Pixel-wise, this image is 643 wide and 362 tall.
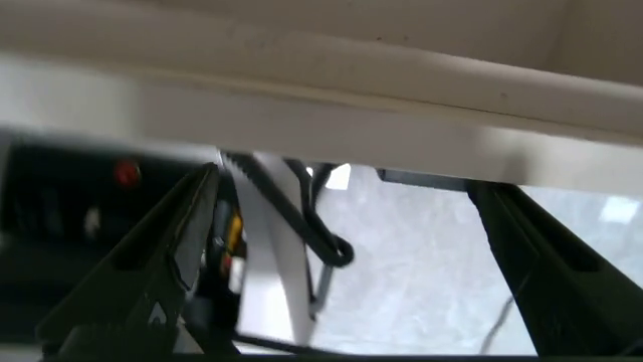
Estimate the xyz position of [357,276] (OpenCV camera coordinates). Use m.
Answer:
(0.092, 0.232, 0.814)

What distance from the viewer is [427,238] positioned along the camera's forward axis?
2.562 ft

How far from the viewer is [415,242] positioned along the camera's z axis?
0.784m

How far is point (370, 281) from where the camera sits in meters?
0.823

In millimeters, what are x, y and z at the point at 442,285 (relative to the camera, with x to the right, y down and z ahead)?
(313, 263, 840)

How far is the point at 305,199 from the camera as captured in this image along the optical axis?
47.8 cm

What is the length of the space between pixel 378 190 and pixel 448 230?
8.16 inches

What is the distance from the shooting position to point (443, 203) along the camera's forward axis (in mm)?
747

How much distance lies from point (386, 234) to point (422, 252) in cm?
10.9

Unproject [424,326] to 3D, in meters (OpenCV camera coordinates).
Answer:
(0.285, 0.394, 0.898)

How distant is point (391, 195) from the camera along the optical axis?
0.730 meters

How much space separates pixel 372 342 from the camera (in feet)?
3.010

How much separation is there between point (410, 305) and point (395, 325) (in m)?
0.080

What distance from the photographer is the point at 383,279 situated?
2.697 ft

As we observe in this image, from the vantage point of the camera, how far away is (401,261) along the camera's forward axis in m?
0.803

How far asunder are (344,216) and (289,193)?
306 mm

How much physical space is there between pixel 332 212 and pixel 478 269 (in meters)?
0.413

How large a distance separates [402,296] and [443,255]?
0.151m
